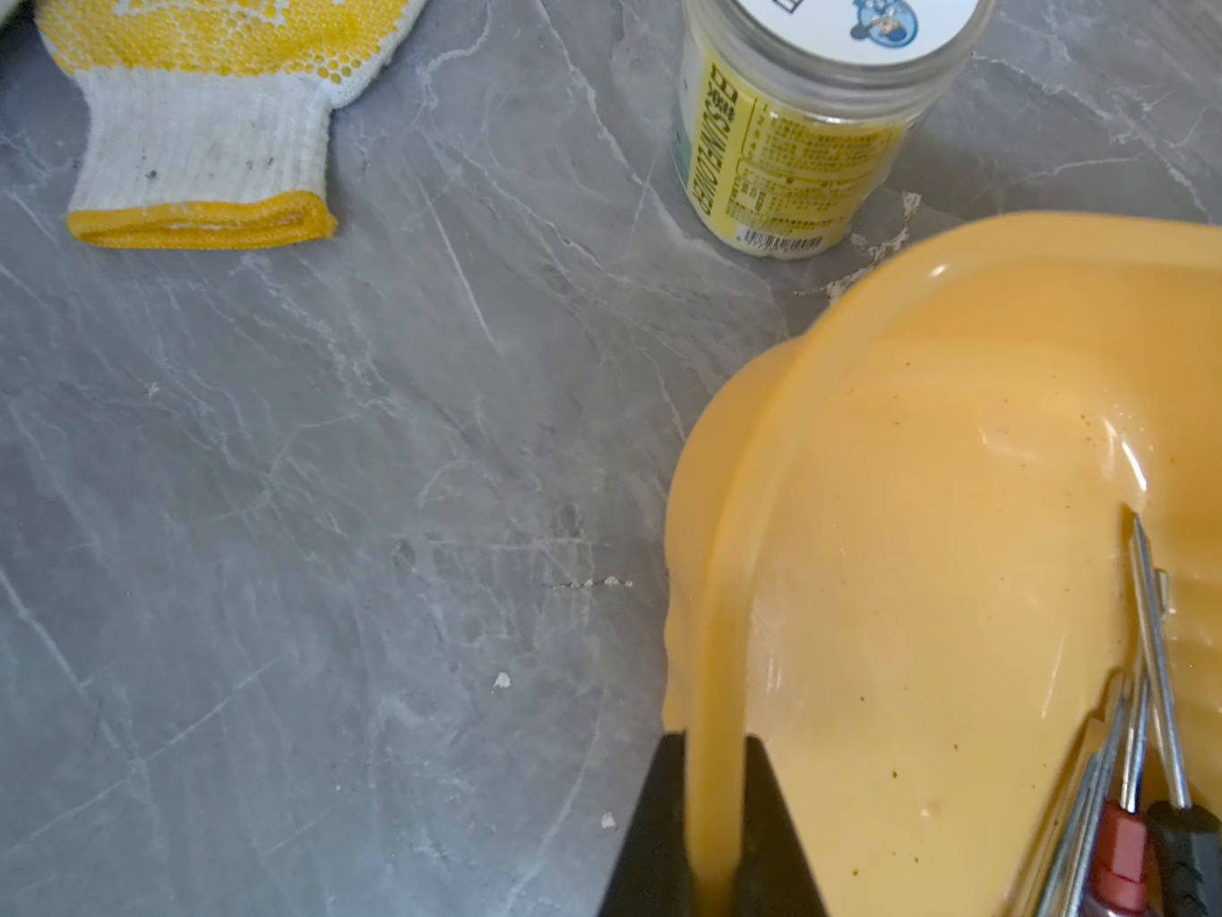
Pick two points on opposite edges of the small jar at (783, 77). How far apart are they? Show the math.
Actual size ≈ 7.2 cm
Endpoints: (681, 72), (947, 86)
Apparent size = √((947 - 681)² + (86 - 72)²) = 266 px
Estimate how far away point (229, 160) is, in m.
0.19
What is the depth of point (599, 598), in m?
0.19
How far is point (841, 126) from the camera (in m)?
0.16
